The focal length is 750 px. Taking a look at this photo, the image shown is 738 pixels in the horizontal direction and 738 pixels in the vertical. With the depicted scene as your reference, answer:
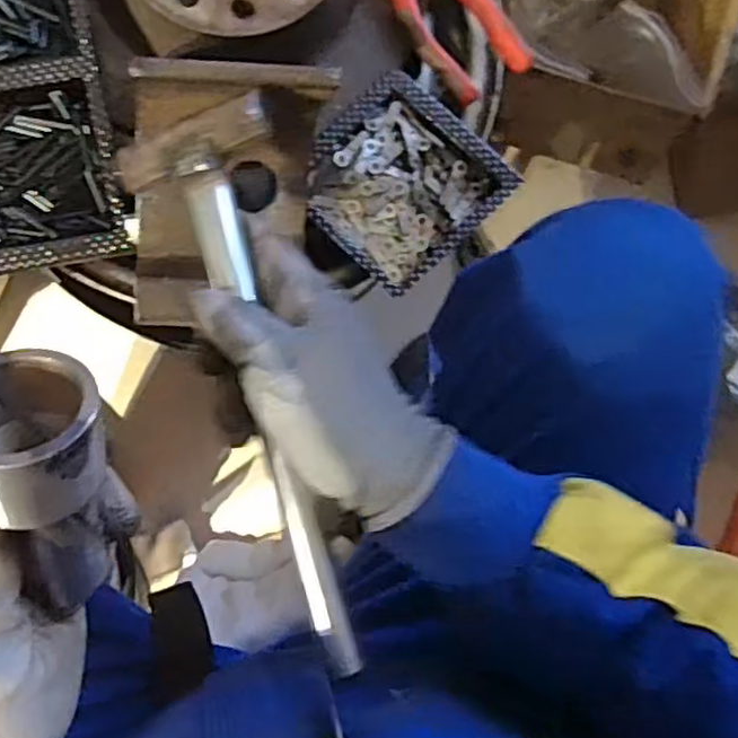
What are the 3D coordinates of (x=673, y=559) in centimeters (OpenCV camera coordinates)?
(12.0, 7.6, 33.2)

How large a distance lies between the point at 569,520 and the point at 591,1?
27.68 inches

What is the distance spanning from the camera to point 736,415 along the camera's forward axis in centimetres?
78.1

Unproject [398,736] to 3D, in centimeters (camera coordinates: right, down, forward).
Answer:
(0.8, 14.6, 31.6)

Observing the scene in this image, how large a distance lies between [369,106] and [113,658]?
1.235 feet

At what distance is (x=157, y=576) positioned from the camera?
79.3 centimetres

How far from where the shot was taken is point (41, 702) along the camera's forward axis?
24.9 cm

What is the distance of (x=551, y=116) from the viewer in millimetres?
790

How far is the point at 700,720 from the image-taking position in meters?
0.303

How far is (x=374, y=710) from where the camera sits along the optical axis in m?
0.336

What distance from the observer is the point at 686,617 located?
1.045 feet

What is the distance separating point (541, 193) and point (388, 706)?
0.699 meters

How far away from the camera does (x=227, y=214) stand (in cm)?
36.0

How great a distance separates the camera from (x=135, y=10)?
0.439 m

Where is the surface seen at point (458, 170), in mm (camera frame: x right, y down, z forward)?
(54, -134, 500)
